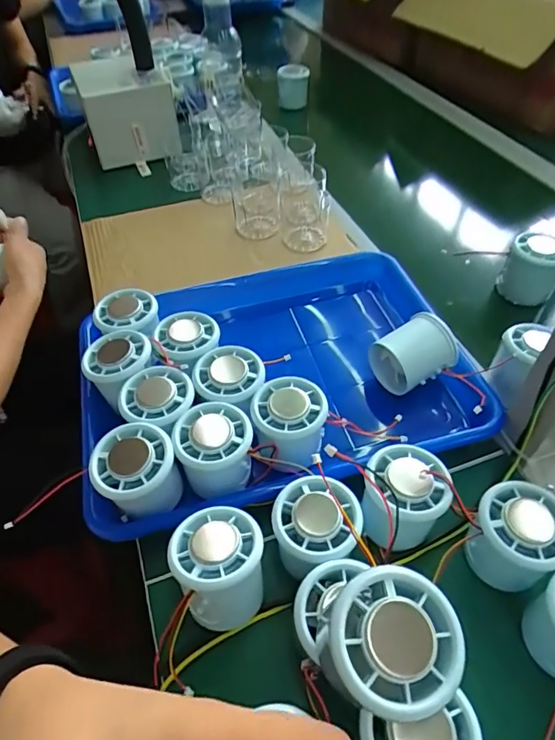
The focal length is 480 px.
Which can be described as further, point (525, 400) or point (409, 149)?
point (409, 149)

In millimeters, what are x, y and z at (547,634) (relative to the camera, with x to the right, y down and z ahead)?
(169, 166, 301)

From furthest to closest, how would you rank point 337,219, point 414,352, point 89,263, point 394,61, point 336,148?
point 336,148 → point 394,61 → point 89,263 → point 337,219 → point 414,352

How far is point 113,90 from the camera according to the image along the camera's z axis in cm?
64.3

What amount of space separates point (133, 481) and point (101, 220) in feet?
1.332

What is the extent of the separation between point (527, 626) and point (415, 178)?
1171 millimetres

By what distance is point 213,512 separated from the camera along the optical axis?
310 millimetres

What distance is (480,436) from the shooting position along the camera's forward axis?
377 mm

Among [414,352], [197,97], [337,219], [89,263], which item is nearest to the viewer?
[414,352]

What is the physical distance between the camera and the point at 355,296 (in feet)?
1.788

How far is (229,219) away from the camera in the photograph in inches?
26.16

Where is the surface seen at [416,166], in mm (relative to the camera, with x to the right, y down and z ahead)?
(353, -519, 1223)

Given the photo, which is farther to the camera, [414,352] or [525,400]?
[414,352]

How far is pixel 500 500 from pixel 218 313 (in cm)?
32.0

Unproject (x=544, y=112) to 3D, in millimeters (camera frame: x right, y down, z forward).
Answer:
(443, -428, 799)

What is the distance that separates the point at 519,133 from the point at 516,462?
755 mm

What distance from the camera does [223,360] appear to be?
389 mm

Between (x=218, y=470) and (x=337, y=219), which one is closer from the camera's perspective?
(x=218, y=470)

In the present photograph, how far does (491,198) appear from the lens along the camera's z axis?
1.317 meters

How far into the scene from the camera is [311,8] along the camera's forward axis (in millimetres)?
1543

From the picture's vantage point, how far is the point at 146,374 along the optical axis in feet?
1.242

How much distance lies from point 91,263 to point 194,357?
367 millimetres

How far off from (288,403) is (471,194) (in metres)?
1.219
